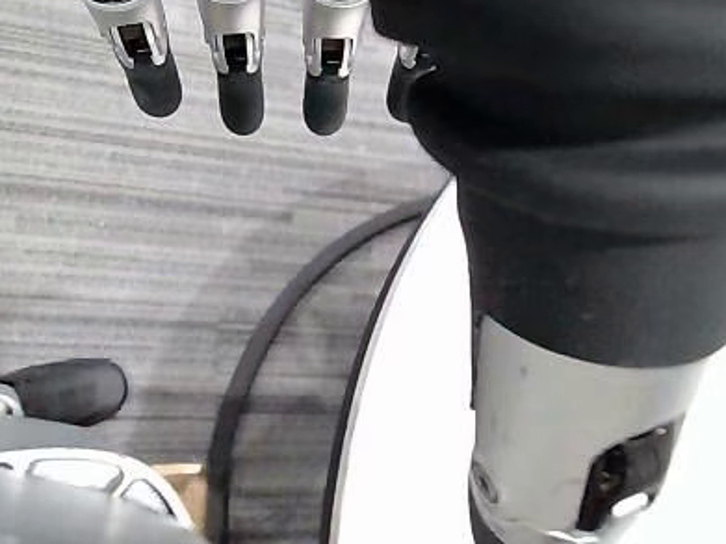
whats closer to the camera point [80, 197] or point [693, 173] point [693, 173]
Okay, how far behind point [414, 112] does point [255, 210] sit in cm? 54.6
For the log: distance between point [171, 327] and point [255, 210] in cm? 16.0
